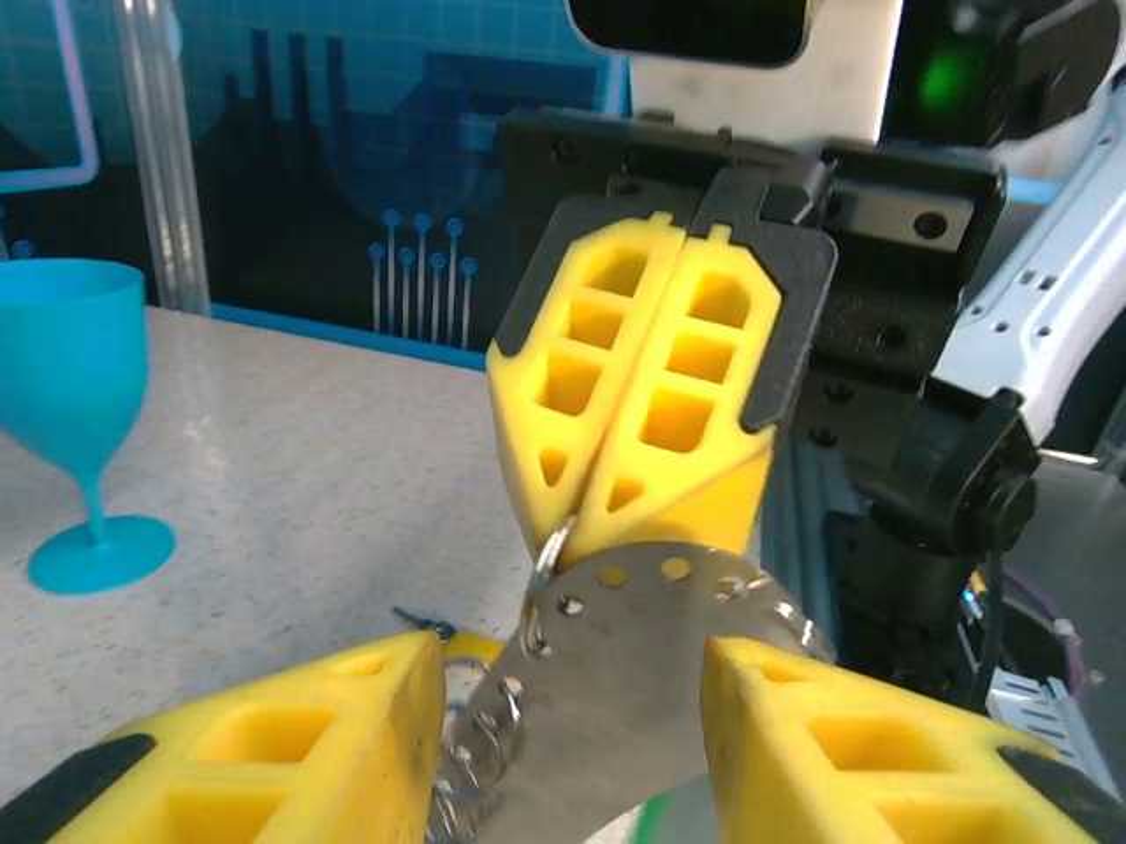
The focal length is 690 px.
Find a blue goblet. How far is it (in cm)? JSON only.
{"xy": [73, 315], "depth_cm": 31.1}
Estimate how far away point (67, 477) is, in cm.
46.9
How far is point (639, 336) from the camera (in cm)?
11.4
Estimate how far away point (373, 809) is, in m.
0.067
